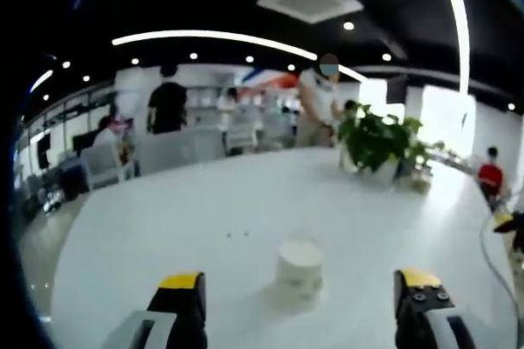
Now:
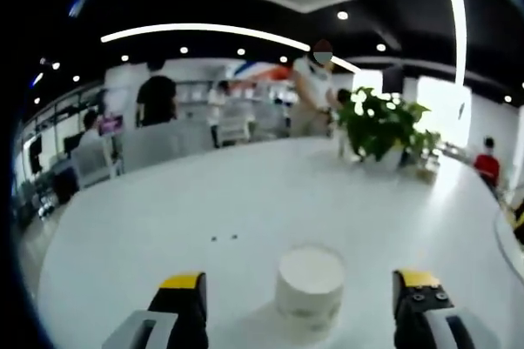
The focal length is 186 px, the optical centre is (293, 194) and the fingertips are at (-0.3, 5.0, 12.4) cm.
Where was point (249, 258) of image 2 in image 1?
[253, 253]
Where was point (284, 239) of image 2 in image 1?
[286, 238]
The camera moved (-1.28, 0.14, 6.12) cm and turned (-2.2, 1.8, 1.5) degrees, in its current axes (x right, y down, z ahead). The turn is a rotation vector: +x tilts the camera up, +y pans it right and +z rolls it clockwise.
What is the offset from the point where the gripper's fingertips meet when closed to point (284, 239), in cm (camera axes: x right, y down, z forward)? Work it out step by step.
Match in image 1: (286, 238)
Lens distortion: small
Corrected for the turn = (286, 238) rotated by (2.2, -1.8, -1.5) degrees = (281, 231)
Shift in y = 231 - 239 = -8 px, too small to triangulate
Depth: about 28.2 cm
Right of the camera: about -1.5 cm
Down from the camera: about 7.0 cm
From the fingertips = (right, down, depth) - fingertips = (-1.5, 7.0, 28.2) - (-0.3, 5.0, 12.4) = (-1.2, 2.0, 15.8) cm
If I closed now, would that point be between the fingertips? no
